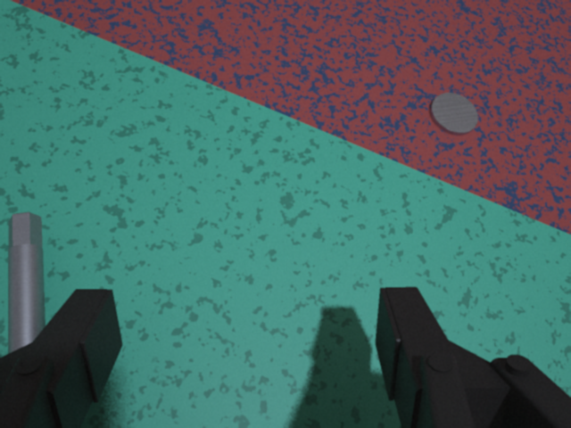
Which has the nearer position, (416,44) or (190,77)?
(190,77)

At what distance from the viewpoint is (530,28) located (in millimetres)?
228

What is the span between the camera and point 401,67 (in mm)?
205

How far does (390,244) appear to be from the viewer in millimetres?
167

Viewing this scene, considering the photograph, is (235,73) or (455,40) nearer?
(235,73)

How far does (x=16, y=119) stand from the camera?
164 millimetres

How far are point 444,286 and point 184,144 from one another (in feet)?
0.322

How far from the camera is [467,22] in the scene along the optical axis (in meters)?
0.223

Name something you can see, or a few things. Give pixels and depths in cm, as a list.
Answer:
- screwdriver (25,280): 13.1 cm
- coin (453,113): 19.6 cm

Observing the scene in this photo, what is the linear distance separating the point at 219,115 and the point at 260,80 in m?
0.024

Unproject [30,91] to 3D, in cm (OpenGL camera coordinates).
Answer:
(-8.5, 4.1, -16.9)

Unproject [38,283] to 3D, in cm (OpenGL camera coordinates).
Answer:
(-6.5, -1.8, -13.3)

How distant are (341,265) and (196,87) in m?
0.082

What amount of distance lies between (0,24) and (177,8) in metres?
0.064

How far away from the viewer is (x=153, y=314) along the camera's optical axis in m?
0.145

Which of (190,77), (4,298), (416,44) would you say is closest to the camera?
(4,298)

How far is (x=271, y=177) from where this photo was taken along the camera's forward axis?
0.170 metres

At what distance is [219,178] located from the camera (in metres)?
0.167
